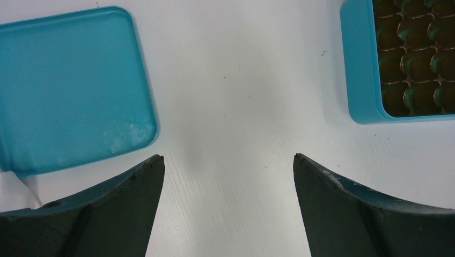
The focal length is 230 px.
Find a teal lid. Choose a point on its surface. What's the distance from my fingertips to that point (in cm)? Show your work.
Where the fingertips would meet: pixel (228, 158), depth: about 14.9 cm
Teal lid: pixel (70, 90), depth: about 29.0 cm
Forward = object depth - fingertip depth = 29.0 - 14.9 = 14.1 cm
Right of the fingertips: about -20.2 cm
Down from the fingertips: about -6.7 cm
Distance = sqrt(forward^2 + right^2 + down^2) = sqrt(14.1^2 + (-20.2)^2 + (-6.7)^2) = 25.5 cm
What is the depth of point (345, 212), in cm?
8.0
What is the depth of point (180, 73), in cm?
30.5
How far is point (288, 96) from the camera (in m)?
0.32
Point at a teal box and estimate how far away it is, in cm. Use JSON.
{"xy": [357, 64], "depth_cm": 29.8}
